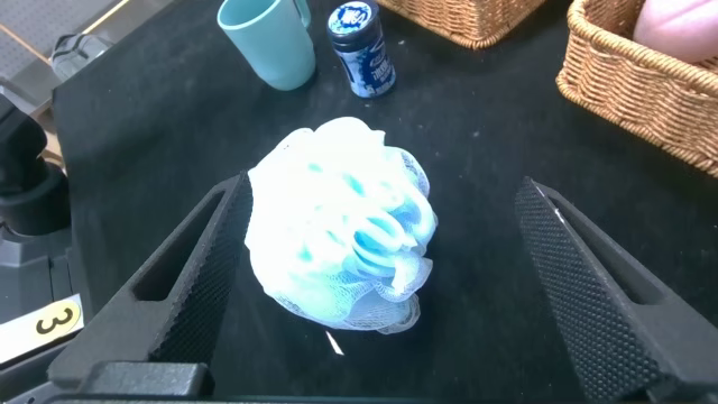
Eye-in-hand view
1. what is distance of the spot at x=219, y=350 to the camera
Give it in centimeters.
The depth is 30.3 centimeters.
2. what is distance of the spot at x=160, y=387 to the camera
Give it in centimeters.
The depth is 6.0 centimeters.
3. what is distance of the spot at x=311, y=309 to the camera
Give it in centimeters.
The depth is 21.4 centimeters.
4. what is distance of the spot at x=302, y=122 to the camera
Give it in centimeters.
The depth is 39.9 centimeters.
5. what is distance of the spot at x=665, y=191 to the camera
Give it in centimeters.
The depth is 24.6 centimeters.
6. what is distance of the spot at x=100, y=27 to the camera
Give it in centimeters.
The depth is 218.7 centimeters.
